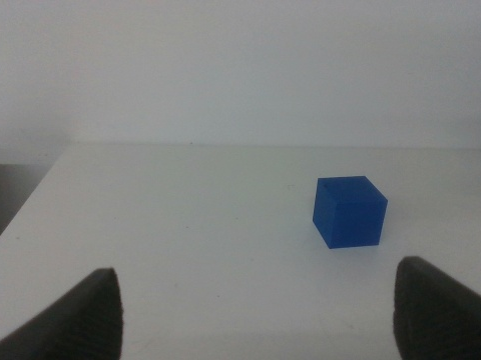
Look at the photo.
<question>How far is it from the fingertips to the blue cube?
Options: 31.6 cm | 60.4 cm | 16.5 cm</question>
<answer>31.6 cm</answer>
